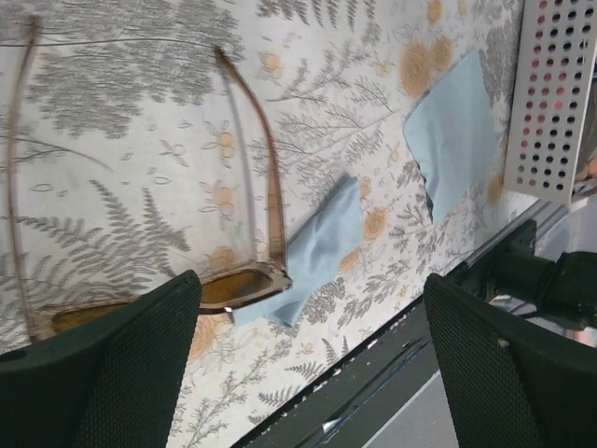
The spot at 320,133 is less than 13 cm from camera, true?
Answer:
no
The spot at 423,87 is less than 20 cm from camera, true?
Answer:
no
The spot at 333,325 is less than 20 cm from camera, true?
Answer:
no
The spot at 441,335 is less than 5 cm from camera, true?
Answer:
no
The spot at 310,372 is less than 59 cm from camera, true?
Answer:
yes
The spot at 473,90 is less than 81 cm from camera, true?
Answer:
yes
